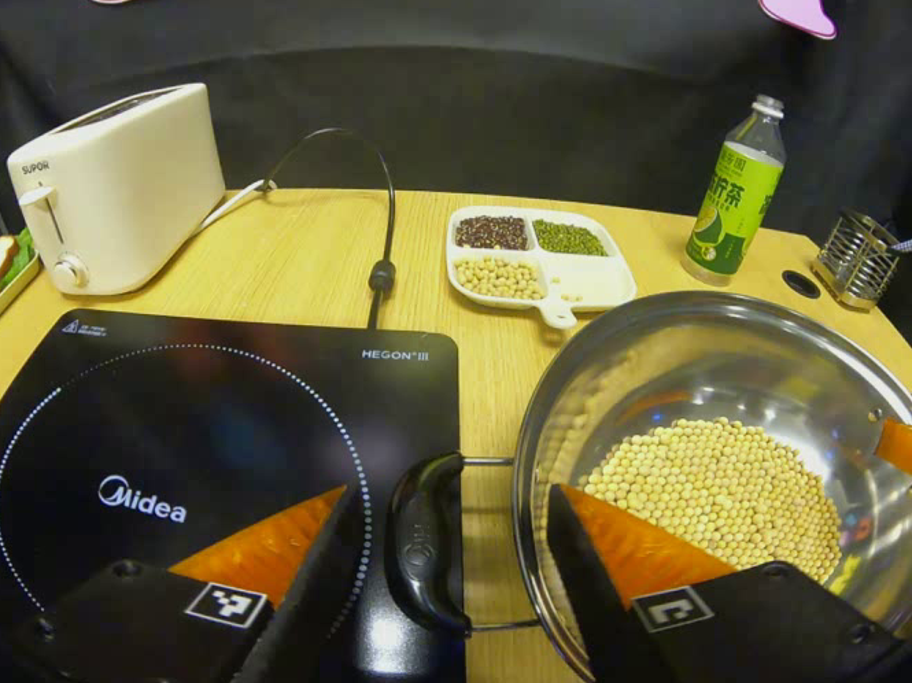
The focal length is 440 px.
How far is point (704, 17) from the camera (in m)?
0.39
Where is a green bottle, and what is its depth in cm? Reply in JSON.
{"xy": [737, 202], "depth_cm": 31.3}
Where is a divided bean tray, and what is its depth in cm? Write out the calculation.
Pixel: (542, 257)
Endpoints: (446, 259), (633, 278)
Apparent size = √((633 - 446)² + (278 - 259)²) = 188 px
Actual size ≈ 15.0 cm
Depth = focal length × actual size / apparent size = 440 × 15.0 / 188 = 35.1 cm
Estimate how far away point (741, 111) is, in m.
0.47
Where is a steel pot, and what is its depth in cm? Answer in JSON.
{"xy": [693, 360], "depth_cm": 22.2}
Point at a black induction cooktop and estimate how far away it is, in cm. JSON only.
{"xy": [199, 442], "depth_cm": 16.0}
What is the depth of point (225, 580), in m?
0.07
